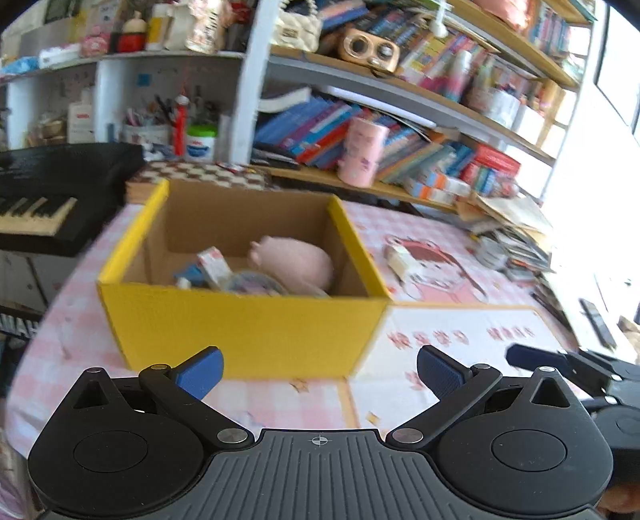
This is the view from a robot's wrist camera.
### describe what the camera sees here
A black gripper faces an open yellow box holding a few small items on a pink checked tabletop, with a keyboard to the left and cluttered shelves of books behind.

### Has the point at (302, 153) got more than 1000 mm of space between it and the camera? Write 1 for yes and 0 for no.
0

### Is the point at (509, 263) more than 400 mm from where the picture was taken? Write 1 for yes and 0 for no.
1

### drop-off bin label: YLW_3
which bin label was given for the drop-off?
YLW_3

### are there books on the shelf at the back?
Yes, there are.

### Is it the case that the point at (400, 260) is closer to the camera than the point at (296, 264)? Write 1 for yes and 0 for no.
0

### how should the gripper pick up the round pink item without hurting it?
Close the jaws slowly around its rounded body with light force, then lift it straight up.

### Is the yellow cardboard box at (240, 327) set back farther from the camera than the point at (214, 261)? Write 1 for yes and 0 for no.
0

